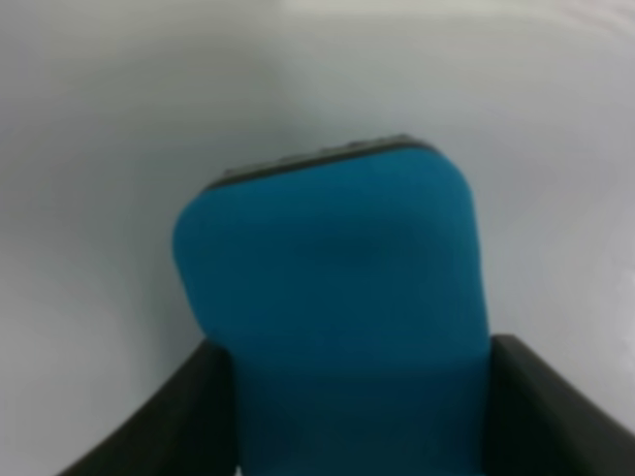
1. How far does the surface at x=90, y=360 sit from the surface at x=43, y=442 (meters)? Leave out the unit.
0.025
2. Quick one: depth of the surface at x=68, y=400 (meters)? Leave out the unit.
0.157
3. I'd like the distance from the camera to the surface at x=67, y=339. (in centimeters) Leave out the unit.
15.5
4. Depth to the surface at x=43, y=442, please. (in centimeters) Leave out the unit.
16.0
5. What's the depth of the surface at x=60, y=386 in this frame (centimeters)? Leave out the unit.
15.7
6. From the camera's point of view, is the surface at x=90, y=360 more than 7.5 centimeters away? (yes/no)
Yes.
